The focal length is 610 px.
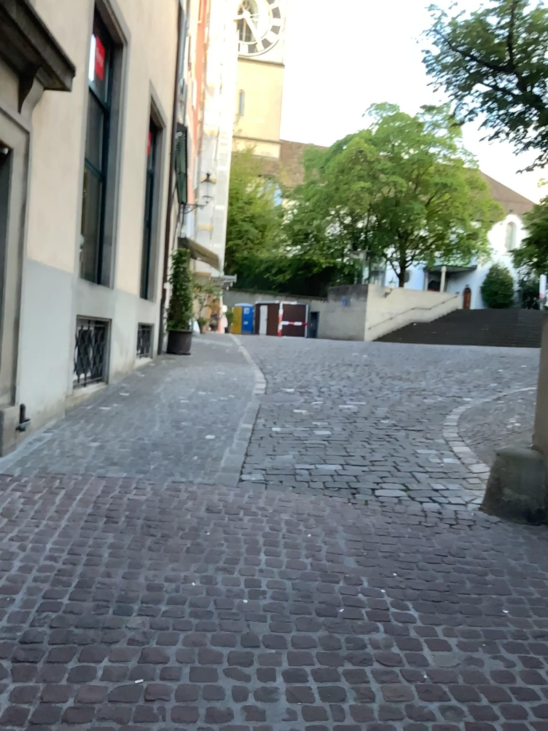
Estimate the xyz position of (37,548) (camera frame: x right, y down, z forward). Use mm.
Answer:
(-1235, 998, 3195)

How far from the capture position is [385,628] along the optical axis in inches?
103

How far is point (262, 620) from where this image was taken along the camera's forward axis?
2.64m

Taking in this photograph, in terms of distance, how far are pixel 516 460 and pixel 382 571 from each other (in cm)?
140

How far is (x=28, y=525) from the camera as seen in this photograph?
3.48 meters

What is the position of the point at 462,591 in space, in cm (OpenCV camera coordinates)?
(94, 115, 301)

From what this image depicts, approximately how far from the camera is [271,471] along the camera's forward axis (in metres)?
4.86

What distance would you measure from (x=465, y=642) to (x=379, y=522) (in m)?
1.38

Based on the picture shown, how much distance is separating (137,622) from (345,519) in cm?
173

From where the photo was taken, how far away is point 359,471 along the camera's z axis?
487cm

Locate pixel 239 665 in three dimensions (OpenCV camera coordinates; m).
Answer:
(-0.12, 1.16, 2.30)

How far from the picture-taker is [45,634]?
7.99 feet

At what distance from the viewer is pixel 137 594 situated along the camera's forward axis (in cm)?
279

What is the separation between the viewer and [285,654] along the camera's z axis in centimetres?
239

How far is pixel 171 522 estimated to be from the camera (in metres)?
3.67

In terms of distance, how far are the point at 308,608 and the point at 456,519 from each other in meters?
1.64
